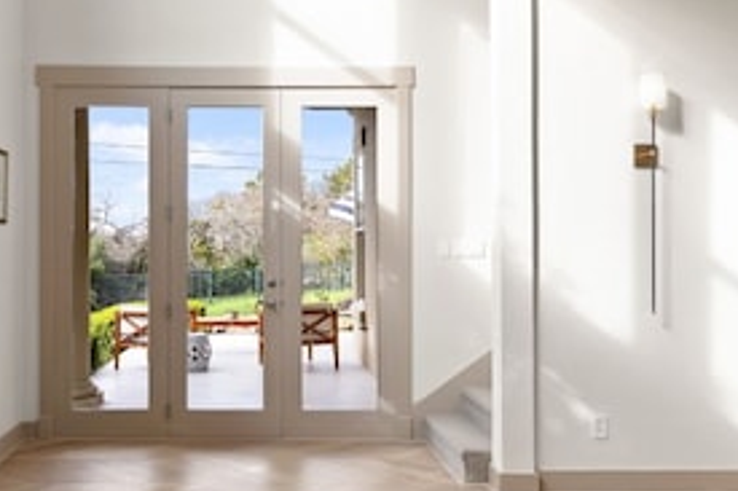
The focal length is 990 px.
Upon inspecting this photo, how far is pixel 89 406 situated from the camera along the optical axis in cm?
655

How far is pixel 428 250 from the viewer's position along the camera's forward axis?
672 centimetres

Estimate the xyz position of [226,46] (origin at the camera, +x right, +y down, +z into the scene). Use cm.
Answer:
(-96, -133, 657)

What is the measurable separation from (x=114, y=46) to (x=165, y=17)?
39 centimetres

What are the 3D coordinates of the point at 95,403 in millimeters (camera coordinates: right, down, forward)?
(-1850, 1066, 6556)

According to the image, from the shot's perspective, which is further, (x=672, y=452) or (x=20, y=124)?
(x=20, y=124)

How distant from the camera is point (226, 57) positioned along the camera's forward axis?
6.57 meters

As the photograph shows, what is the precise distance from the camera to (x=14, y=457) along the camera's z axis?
19.5 feet

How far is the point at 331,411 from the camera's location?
6660 mm

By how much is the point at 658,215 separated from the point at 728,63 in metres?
0.87

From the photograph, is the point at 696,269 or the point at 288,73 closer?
the point at 696,269

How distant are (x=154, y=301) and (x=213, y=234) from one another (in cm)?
60

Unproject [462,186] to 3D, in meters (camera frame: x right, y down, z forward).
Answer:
(0.61, -0.40, 6.74)

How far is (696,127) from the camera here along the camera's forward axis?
5.32m

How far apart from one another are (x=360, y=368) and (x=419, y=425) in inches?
21.0

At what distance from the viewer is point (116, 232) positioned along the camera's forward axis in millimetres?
6540

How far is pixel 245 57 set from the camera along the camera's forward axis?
259 inches

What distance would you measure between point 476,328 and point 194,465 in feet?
6.97

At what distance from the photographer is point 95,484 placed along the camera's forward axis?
17.4 feet

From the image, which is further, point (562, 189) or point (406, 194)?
point (406, 194)

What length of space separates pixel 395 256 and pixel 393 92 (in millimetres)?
1096
